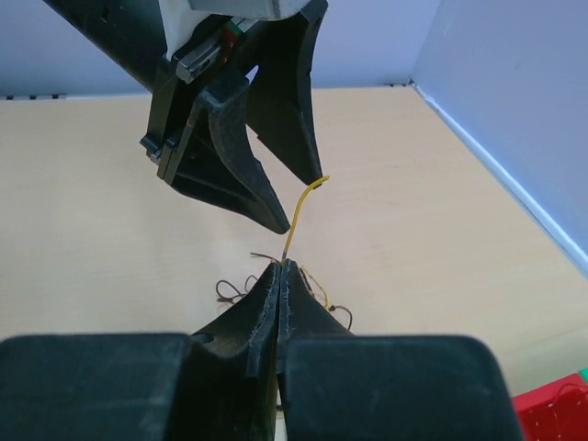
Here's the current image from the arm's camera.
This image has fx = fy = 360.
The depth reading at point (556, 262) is 47 cm.
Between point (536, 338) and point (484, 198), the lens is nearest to point (536, 338).
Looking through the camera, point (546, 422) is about 29 cm away.
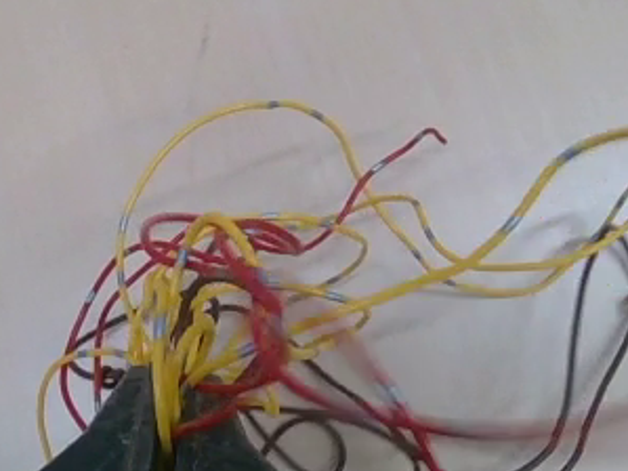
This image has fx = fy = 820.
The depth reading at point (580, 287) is 24 cm.
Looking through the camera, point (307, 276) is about 23 cm away.
